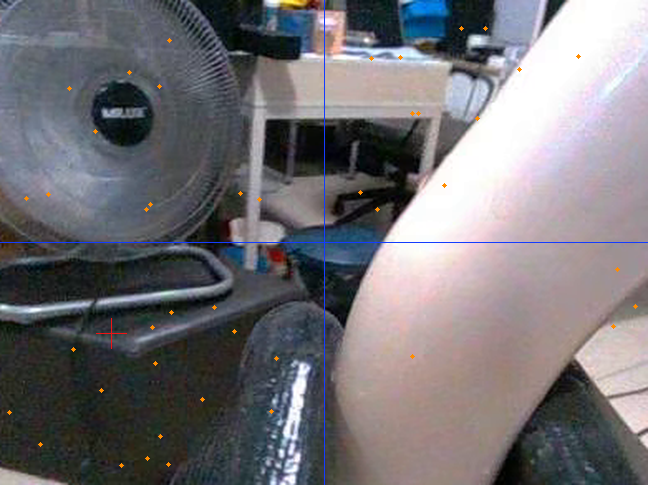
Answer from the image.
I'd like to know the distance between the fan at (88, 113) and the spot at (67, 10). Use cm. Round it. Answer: A straight line from the fan at (88, 113) to the spot at (67, 10) would be 13 centimetres long.
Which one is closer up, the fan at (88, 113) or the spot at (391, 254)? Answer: Measured from the camera, the closer of the fan at (88, 113) and the spot at (391, 254) is the spot at (391, 254).
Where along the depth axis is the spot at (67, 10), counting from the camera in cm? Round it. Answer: The spot at (67, 10) is at a depth of 92 centimetres.
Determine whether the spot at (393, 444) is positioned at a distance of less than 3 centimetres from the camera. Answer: no
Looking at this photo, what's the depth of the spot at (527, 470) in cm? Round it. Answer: The depth of the spot at (527, 470) is 6 centimetres.
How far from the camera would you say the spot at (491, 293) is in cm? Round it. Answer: The camera depth at the spot at (491, 293) is 6 centimetres.
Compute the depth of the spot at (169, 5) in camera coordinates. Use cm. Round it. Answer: The photo places the spot at (169, 5) at a depth of 101 centimetres.
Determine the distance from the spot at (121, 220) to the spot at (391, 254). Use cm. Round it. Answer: distance from the spot at (121, 220) to the spot at (391, 254) is roughly 97 centimetres
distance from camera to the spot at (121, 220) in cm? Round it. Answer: The spot at (121, 220) appears at a camera distance of 100 centimetres.
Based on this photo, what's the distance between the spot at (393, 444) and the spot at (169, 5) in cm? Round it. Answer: The straight-line distance between the spot at (393, 444) and the spot at (169, 5) is 103 centimetres.
